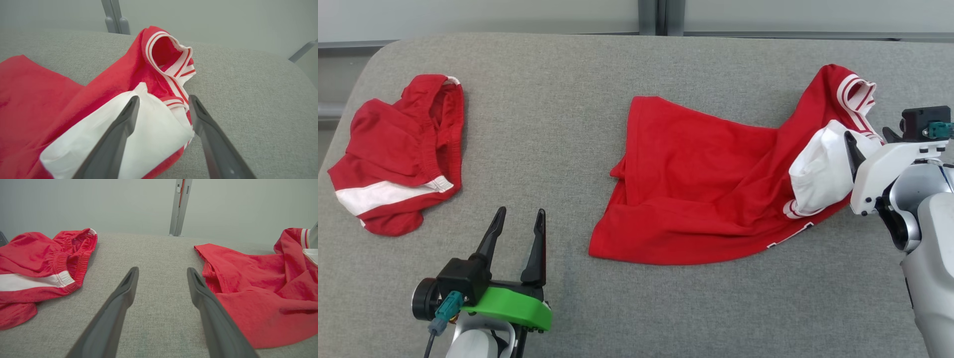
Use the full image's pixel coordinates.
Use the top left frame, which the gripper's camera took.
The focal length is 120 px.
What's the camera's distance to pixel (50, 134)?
Approx. 11.5cm
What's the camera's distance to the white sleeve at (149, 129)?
Approx. 11.7cm
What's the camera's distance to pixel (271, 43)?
Approx. 58.7cm
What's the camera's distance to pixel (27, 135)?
Approx. 13.9cm
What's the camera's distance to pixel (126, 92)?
Approx. 13.6cm
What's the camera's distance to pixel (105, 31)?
Approx. 61.5cm
